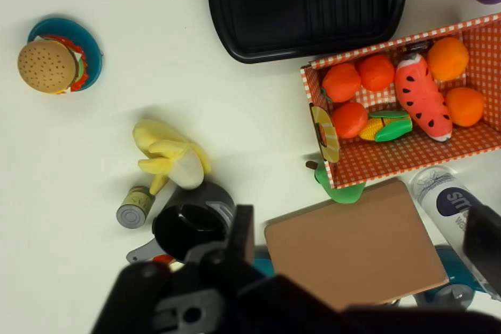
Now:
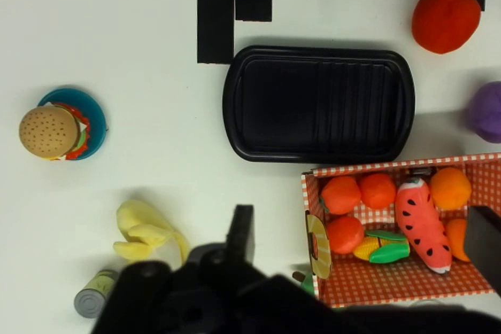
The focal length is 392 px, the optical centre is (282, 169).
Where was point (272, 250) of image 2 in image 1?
[282, 145]
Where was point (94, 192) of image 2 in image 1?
[106, 118]
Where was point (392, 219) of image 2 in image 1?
[393, 98]
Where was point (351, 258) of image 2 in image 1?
[358, 141]
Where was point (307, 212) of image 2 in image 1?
[311, 104]
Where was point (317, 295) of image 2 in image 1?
[330, 179]
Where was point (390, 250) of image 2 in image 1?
[393, 128]
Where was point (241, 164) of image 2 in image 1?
[240, 68]
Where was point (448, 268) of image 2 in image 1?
[450, 135]
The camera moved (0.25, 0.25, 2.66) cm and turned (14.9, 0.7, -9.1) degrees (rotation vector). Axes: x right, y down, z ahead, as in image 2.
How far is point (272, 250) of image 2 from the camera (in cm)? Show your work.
In image 1: (282, 145)
Lens distortion: small
Corrected for the turn = (282, 145) rotated by (-14.9, -0.7, 9.1) degrees = (273, 248)
Parallax in y = 248 − 250 = -2 px, too small to triangulate
Estimated depth ≈ 58.9 cm
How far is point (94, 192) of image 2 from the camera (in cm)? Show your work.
In image 1: (106, 118)
Lens distortion: small
Corrected for the turn = (106, 118) rotated by (-14.9, -0.7, 9.1) degrees = (104, 192)
Parallax in x = 104 − 94 = 10 px
Pixels from centre = 104 − 282 = -178 px
Depth = (focal length × move right − pixels from centre × move ahead) ÷ parallax = (392 × 0.25 − (-178) × 2.66) ÷ 10 = (98 − (-473.48)) ÷ 10 = 571.48 ÷ 10 = 57.1 cm
